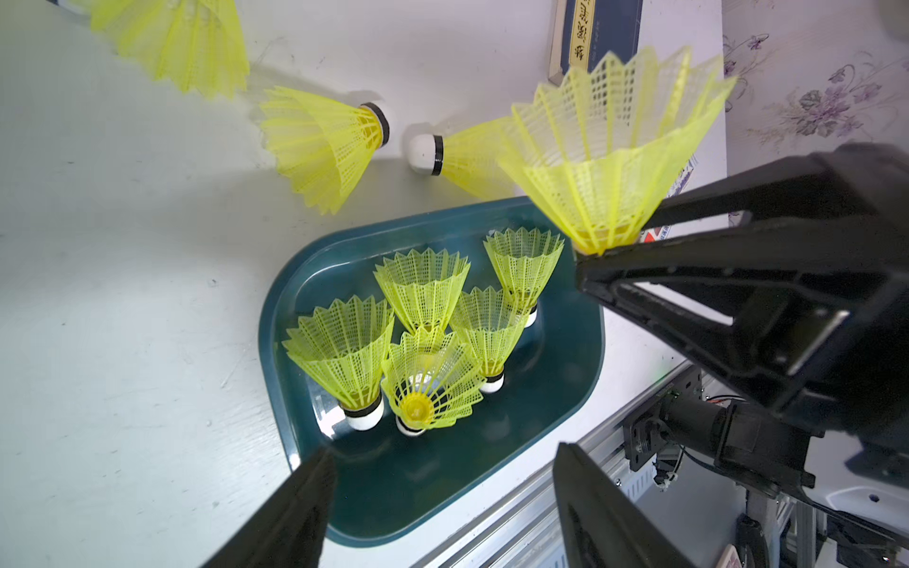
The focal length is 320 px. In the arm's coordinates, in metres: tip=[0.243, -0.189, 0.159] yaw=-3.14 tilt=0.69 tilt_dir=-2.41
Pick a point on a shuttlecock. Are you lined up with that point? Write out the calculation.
Shuttlecock: at (326, 137)
Going straight down, the gripper lands at: (360, 373)
Offset right in the picture: about -0.017 m
Offset up in the picture: about 0.116 m
Picture right, in the arm's axes = (cos(yaw), sin(yaw)) = (cos(-3.14), sin(-3.14)) = (-1.000, -0.002)
Picture up, in the arm's axes = (-sin(yaw), cos(yaw)) = (0.002, -1.000)
Move = offset right * picture right + offset up * picture up = -0.017 * (-1.000, -0.002) + 0.116 * (0.002, -1.000) = (0.017, -0.116) m
Goal = tip + move = (0.243, -0.189) + (0.017, -0.116) = (0.260, -0.305) m
Length of the move = sqrt(0.017^2 + (-0.116)^2) = 0.117 m
Lined up (within 0.02 m)? 0.117 >= 0.02, so no
